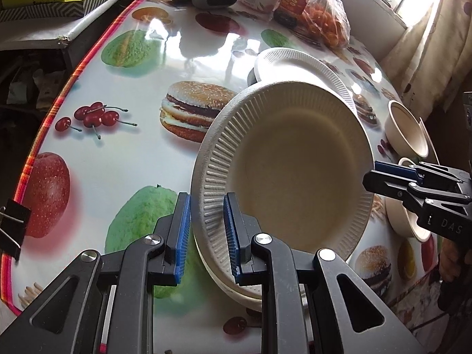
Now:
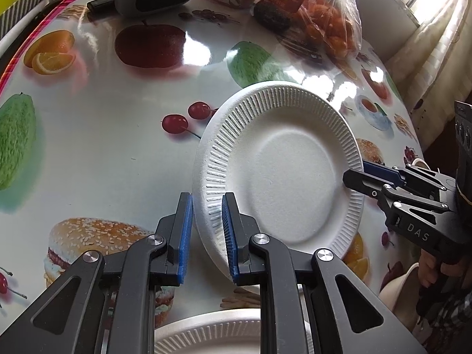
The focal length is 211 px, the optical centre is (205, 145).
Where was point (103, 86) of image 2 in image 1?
[196, 35]
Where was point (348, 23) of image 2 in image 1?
[337, 22]
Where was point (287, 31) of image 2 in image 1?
[296, 27]
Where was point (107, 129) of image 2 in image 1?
[203, 51]
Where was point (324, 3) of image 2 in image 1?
[320, 9]
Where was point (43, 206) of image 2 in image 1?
[165, 75]
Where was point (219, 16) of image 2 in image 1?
[252, 15]
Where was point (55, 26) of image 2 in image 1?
[149, 5]
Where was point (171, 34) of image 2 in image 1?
[227, 20]
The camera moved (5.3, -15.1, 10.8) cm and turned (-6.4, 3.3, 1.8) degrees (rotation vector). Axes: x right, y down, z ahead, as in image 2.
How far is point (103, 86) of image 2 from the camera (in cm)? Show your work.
Same point in image 1: (196, 35)
Lens distortion: too large to triangulate
Depth by eye ≈ 16.5 cm
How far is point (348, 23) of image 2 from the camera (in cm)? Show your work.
Same point in image 1: (337, 22)
Lens distortion: too large to triangulate
Depth by eye ≈ 26.3 cm
